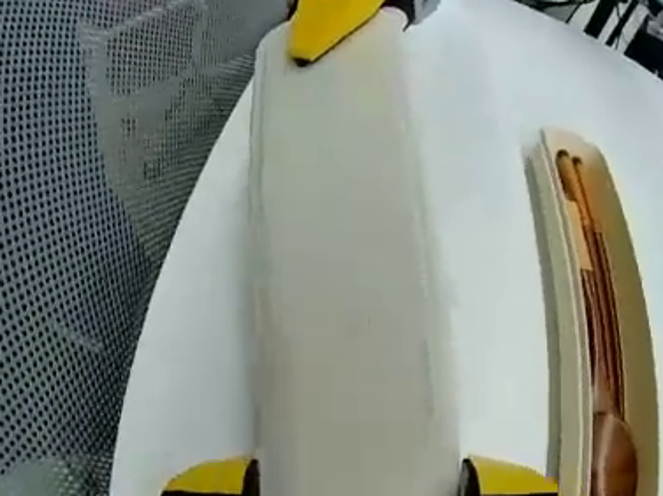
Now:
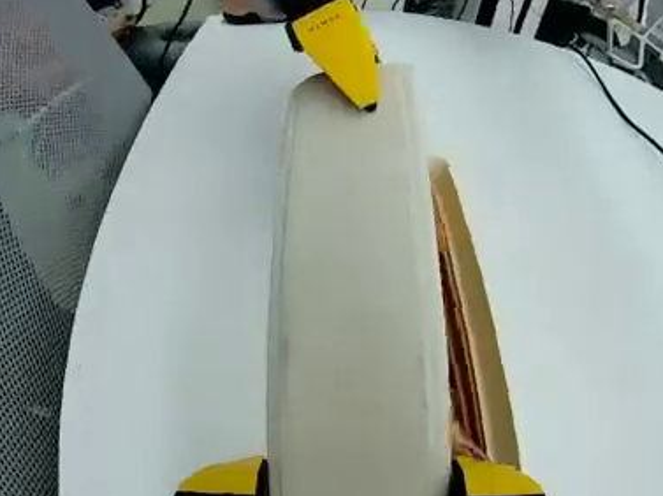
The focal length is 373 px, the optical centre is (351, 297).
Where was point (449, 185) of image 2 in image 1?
[601, 171]
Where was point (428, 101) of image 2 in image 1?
[564, 93]
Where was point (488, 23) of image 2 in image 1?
[591, 40]
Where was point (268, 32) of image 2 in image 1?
out of view
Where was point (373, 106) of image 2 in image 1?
moved
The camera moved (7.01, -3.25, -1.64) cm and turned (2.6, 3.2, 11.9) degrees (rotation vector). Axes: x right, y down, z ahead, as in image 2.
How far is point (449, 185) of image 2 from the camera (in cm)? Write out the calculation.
In image 1: (601, 171)
Lens distortion: too large to triangulate
Estimated depth ≈ 21.9 cm
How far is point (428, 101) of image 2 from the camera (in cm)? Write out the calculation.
In image 1: (564, 93)
Lens distortion: too large to triangulate
Estimated depth ≈ 30.0 cm
